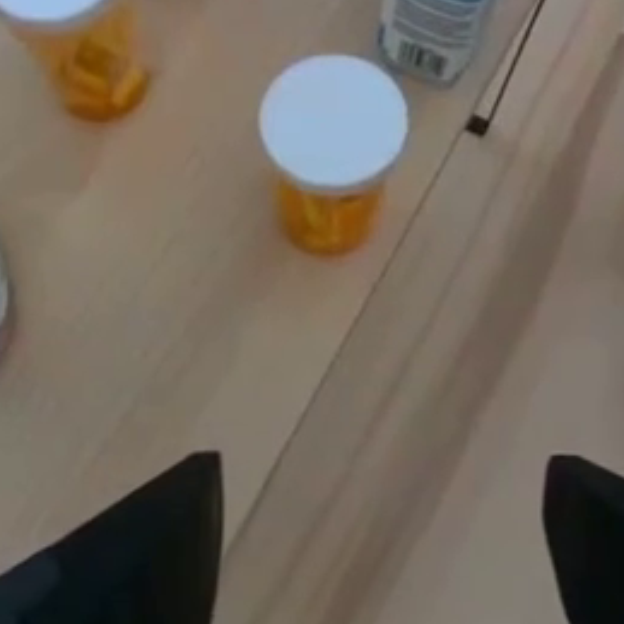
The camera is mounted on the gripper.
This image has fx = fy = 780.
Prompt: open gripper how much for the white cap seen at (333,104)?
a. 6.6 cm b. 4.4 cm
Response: b

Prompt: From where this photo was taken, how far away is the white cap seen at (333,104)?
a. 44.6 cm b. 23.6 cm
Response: b

